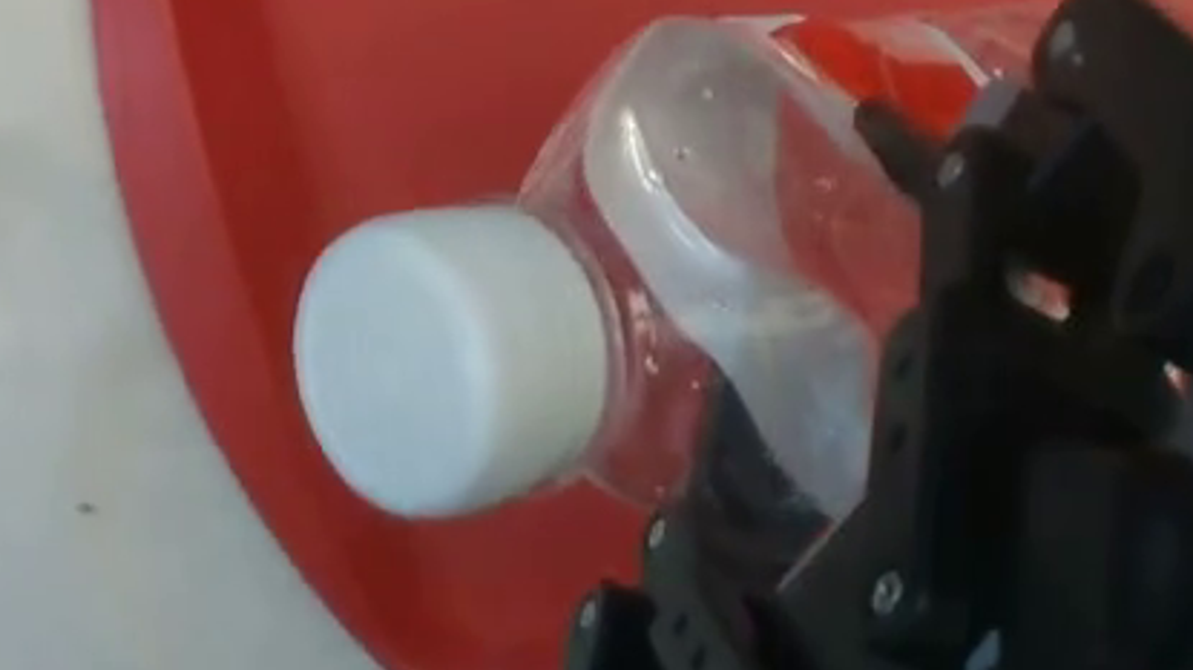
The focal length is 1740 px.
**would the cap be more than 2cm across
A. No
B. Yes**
B. Yes

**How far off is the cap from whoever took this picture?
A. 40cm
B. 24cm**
B. 24cm

